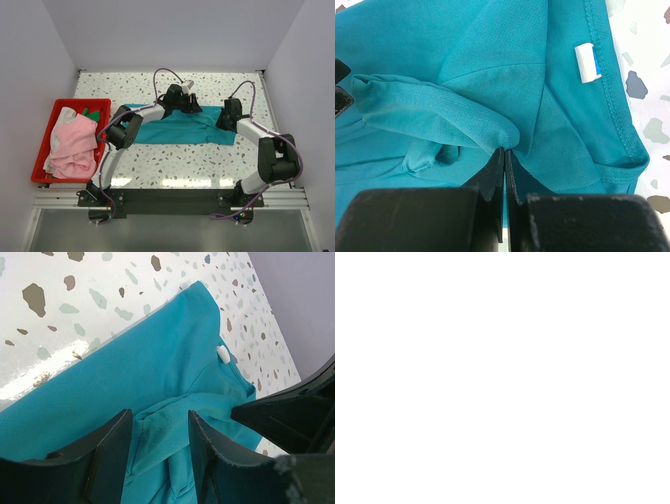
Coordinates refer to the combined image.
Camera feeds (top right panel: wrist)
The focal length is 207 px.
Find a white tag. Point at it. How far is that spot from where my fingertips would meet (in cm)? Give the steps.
Where the fingertips would meet: at (504, 154), depth ~ 14.9 cm
White tag: at (587, 63), depth ~ 14.1 cm
Ahead = object depth - fingertip depth = 14.1 - 14.9 = -0.8 cm
Right of the fingertips ~ 5.7 cm
Down from the fingertips ~ -6.3 cm
Distance = sqrt(ahead**2 + right**2 + down**2) = sqrt((-0.8)**2 + 5.7**2 + (-6.3)**2) = 8.5 cm
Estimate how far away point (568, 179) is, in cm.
16.0
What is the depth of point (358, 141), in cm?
21.6
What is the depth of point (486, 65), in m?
0.152
